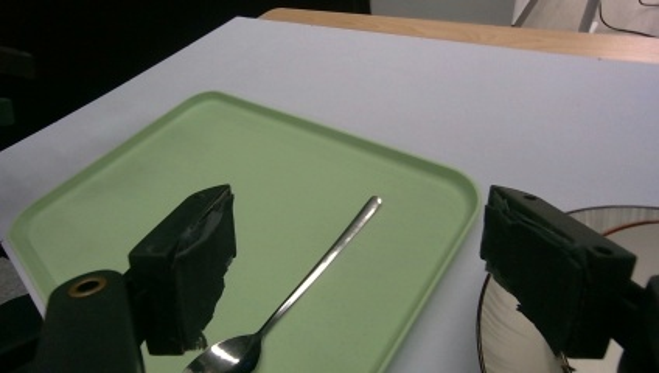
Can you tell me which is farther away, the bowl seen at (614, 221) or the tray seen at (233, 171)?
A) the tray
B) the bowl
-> A) the tray
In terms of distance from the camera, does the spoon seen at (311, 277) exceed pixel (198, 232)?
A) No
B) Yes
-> B) Yes
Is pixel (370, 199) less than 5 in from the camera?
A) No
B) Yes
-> A) No
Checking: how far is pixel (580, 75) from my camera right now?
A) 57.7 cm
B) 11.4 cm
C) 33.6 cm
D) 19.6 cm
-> C) 33.6 cm
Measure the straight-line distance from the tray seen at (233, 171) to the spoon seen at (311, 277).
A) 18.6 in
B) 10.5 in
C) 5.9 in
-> C) 5.9 in
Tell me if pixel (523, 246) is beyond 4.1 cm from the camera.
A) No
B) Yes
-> B) Yes
